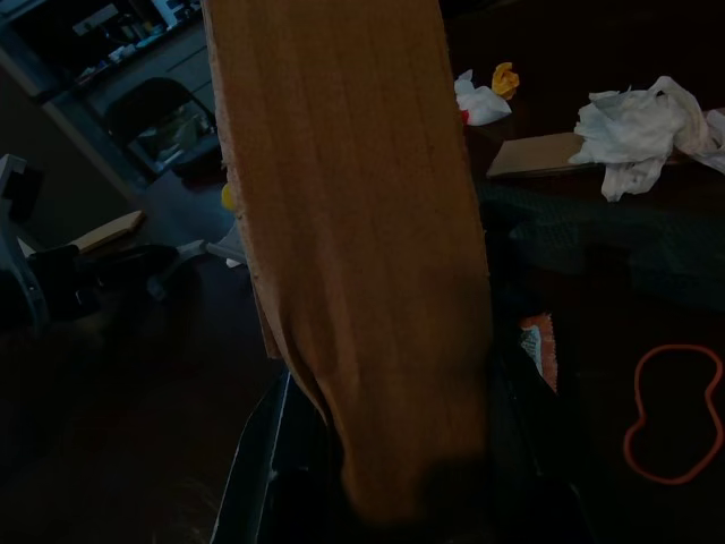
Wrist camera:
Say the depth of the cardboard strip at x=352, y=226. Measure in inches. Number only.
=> 2.8
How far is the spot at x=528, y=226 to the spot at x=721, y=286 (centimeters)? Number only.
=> 8.0
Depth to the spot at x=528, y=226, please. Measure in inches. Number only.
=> 8.6
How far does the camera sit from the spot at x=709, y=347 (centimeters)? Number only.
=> 15.6
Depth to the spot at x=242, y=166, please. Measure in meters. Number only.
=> 0.068
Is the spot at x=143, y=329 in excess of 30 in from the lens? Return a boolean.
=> False
